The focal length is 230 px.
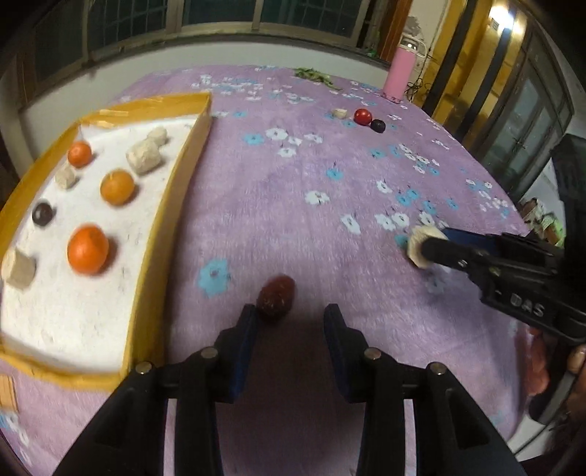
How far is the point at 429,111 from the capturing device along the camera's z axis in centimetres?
106.0

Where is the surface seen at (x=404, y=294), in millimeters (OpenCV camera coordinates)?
(84, 31, 147)

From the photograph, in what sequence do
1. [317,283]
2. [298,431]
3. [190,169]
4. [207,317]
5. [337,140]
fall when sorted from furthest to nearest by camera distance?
[337,140]
[190,169]
[317,283]
[207,317]
[298,431]

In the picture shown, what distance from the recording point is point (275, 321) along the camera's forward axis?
0.402 feet

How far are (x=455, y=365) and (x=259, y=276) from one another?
0.160 m

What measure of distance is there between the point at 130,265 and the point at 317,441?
0.155 m

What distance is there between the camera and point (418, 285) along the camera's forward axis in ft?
0.506

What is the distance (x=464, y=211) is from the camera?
239mm

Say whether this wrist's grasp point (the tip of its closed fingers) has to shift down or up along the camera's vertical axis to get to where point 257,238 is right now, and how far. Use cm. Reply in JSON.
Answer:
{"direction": "up", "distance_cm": 4.4}

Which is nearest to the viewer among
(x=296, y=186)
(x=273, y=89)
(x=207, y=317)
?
(x=207, y=317)

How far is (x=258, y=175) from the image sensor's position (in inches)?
7.48

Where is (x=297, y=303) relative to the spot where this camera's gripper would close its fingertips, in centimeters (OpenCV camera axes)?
(0.5, -0.4, 0.0)

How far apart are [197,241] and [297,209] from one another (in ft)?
0.261

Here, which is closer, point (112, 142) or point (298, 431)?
point (298, 431)

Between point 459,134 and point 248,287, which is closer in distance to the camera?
point 248,287

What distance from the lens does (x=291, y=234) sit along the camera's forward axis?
0.520 feet

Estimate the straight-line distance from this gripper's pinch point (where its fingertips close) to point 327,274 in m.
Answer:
0.035

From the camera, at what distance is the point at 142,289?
83mm

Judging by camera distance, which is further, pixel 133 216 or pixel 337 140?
pixel 337 140

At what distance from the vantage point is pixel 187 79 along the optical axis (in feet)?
1.153

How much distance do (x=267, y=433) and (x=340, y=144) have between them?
0.947 ft

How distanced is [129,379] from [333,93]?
21.85 inches

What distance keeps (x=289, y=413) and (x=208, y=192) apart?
0.542 ft

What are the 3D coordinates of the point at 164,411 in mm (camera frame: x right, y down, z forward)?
(-46, 59, 58)

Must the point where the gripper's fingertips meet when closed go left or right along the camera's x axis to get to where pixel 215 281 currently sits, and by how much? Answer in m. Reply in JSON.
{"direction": "left", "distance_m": 0.044}

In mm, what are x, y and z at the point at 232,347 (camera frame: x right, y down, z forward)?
(-23, 38, 82)

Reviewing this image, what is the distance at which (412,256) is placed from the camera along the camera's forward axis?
15.5 cm
